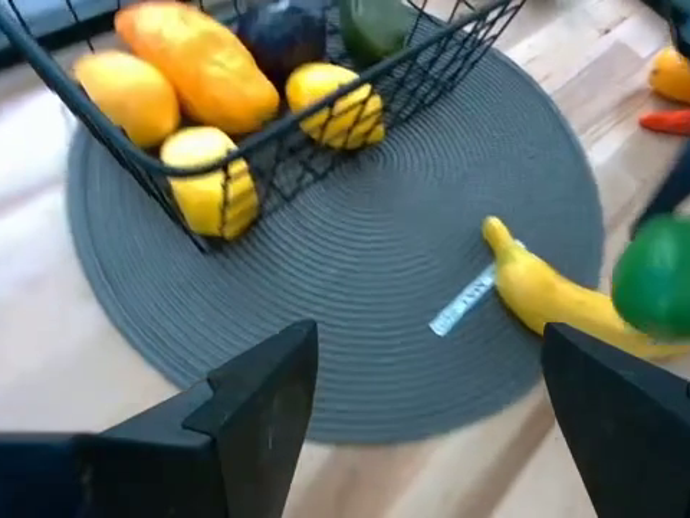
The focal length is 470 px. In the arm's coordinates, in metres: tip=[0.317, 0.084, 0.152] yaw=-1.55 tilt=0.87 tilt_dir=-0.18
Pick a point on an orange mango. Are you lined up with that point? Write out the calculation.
Orange mango: at (207, 65)
Going straight down, the gripper lands at: (349, 441)
Gap right in the picture ≈ -0.105 m
Gap up in the picture ≈ 0.210 m
Picture right, in the arm's axes = (cos(yaw), sin(yaw)) = (cos(-1.55), sin(-1.55)) = (0.021, -1.000)
Picture up, in the arm's axes = (-sin(yaw), cos(yaw)) = (1.000, 0.021)
Move = gap right * picture right + gap up * picture up = -0.105 * (0.021, -1.000) + 0.210 * (1.000, 0.021) = (0.208, 0.109) m
New position = tip + move = (0.317, 0.084) + (0.208, 0.109) = (0.525, 0.193) m
Distance to move = sqrt(0.208^2 + 0.109^2) = 0.235 m
Lined up (within 0.02 m)? 0.235 >= 0.02, so no
